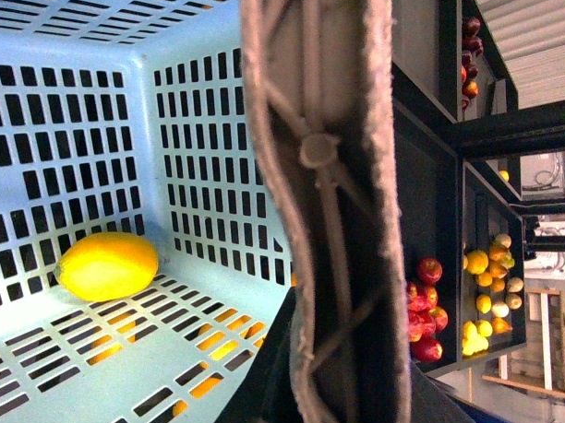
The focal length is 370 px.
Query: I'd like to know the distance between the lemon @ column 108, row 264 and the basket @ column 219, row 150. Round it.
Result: 12 centimetres
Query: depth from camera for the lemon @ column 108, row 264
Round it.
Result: 28 centimetres
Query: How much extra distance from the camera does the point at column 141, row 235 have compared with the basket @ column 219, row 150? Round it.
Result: 6 centimetres
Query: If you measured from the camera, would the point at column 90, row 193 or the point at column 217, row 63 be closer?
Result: the point at column 217, row 63
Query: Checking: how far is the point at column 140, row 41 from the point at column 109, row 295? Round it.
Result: 20 centimetres
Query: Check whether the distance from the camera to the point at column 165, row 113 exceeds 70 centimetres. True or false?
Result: false
